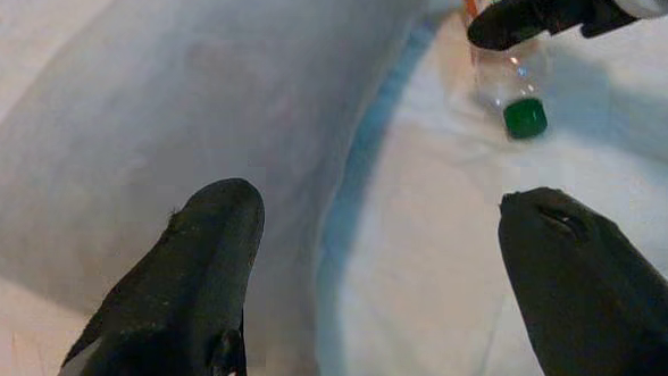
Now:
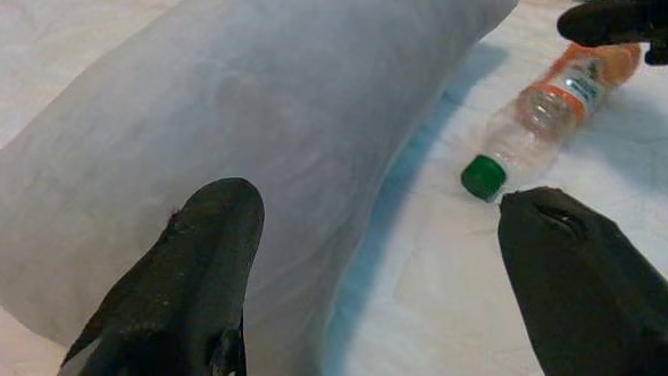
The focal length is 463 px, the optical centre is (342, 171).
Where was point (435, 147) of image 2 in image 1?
[407, 91]
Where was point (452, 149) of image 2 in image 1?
[424, 89]
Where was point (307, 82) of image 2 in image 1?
[270, 38]
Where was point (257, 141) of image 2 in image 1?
[229, 98]
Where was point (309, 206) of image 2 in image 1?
[285, 152]
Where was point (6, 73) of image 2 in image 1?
out of view
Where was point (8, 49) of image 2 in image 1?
out of view
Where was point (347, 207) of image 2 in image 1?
[321, 150]
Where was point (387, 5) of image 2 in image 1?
out of view
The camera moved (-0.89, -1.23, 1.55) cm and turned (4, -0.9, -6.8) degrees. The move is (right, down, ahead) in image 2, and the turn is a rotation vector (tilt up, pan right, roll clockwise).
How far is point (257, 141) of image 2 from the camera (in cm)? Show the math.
In image 1: (229, 98)
Lens distortion: small
With the camera's turn undone = (229, 98) rotated by (-4, 0.9, 6.8) degrees = (245, 119)
Parallax in y = 119 - 141 = -22 px
Pixels from centre = 119 - 171 = -52 px
Depth = (focal length × move down - pixels from centre × move ahead) / parallax = (463 × (-1.23) - (-52) × 1.55) / (-22) = (-569.49 - (-80.6)) / (-22) = -488.89 / (-22) = 22.2 cm
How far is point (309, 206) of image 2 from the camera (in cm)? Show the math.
In image 1: (285, 152)
Lens distortion: small
With the camera's turn undone = (285, 152) rotated by (-4, 0.9, 6.8) degrees = (293, 178)
Parallax in y = 178 - 206 = -28 px
Pixels from centre = 178 - 171 = 7 px
Depth = (focal length × move down - pixels from centre × move ahead) / parallax = (463 × (-1.23) - 7 × 1.55) / (-28) = (-569.49 - 10.85) / (-28) = -580.34 / (-28) = 20.7 cm
